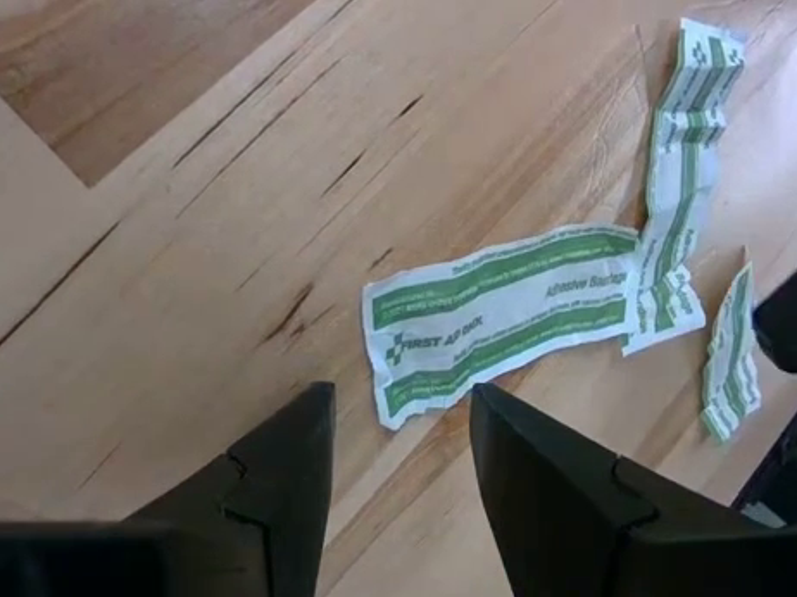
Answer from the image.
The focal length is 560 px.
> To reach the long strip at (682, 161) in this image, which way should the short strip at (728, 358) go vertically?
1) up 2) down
1
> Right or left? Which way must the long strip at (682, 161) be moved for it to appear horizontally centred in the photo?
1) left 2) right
1
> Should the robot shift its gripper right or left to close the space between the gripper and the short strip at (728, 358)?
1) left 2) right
2
